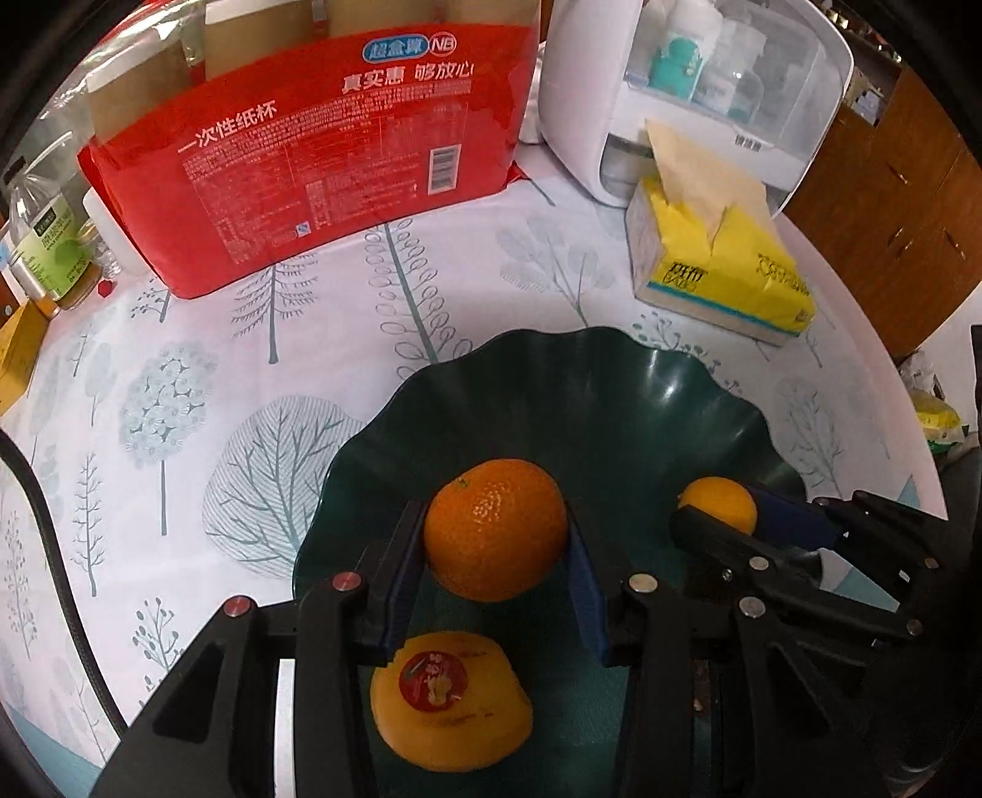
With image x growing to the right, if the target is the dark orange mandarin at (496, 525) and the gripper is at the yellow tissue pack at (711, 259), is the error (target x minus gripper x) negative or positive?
negative
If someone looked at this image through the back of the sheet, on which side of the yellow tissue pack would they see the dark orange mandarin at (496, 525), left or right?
right
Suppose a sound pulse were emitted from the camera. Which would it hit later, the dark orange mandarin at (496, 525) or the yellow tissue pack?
the yellow tissue pack
